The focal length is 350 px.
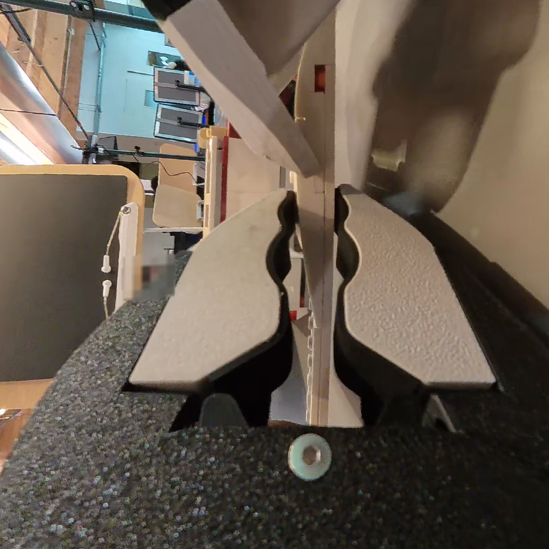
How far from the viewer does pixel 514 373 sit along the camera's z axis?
0.064 m

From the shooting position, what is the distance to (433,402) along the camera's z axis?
0.063 m

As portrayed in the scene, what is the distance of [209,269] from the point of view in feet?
0.300

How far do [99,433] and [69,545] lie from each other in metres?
0.016

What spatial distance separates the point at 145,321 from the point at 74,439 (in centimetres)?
2.3

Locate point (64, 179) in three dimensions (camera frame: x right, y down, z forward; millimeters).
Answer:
(-307, -149, 545)

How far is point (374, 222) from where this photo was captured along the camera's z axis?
0.101m

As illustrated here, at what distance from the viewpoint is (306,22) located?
8.4cm

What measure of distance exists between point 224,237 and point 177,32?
53 millimetres

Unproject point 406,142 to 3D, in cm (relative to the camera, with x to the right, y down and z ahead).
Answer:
(5.3, -5.3, 12.7)

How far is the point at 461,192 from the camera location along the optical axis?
0.101 m

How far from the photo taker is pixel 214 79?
86mm

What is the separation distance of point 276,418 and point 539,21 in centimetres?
30.7

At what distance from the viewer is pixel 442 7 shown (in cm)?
10.2

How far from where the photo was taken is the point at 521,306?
8.5cm

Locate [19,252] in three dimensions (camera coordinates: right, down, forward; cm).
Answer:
(-35.9, -4.2, 55.1)
